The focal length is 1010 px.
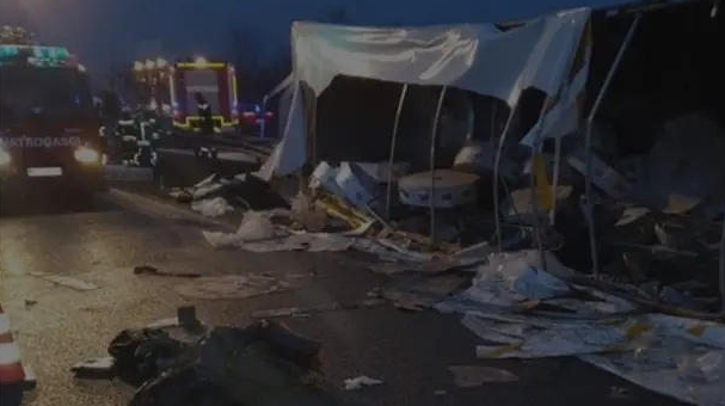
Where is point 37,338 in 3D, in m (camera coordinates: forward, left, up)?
(7.54, 2.43, -1.01)

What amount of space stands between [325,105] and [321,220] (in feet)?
5.20

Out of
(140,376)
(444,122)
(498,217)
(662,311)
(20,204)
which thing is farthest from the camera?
(20,204)

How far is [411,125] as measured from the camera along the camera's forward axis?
13365mm

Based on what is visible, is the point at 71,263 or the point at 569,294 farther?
the point at 71,263

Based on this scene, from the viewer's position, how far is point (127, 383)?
6.32 metres

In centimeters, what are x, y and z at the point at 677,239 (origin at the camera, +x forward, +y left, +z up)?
(887, -277, -32)

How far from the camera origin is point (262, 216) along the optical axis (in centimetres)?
1306

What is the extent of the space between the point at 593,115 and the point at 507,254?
65.3 inches

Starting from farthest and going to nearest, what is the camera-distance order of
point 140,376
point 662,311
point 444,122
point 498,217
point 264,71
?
point 264,71
point 444,122
point 498,217
point 662,311
point 140,376

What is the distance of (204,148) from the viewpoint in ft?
63.6

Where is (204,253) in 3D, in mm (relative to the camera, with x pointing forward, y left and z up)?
(11261, 1759, -566)

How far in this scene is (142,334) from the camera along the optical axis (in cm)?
676

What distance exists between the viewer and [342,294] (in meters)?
9.02

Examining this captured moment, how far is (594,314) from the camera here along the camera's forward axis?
7.68m

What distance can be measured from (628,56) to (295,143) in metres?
4.65

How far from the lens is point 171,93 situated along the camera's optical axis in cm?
2712

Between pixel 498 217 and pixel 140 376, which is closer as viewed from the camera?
pixel 140 376

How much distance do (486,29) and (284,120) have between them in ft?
20.1

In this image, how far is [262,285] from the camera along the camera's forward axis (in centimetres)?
937

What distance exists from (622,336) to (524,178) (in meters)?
4.26

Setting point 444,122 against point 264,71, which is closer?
point 444,122

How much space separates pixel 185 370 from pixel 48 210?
10341 mm
